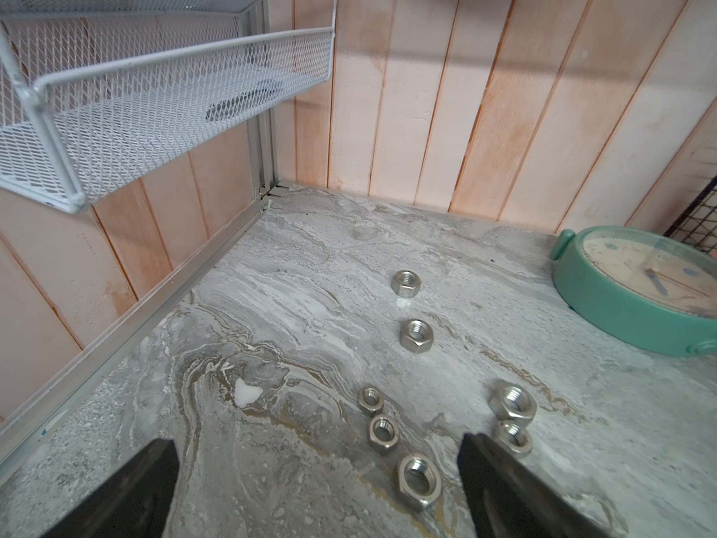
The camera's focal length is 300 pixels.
Project the fingertip-to-shiny nut at pixel (381, 424) vector onto the approach axis: how long is it?
Options: 0.035 metres | 0.070 metres
Answer: 0.070 metres
In this image, how far are the gripper's fingertips from the small silver nut at pixel (512, 404)?
Options: 0.172 metres | 0.371 metres
Answer: 0.172 metres
In image terms, is the shiny nut at pixel (381, 424) left of the end effector?
Options: No | Yes
Answer: No
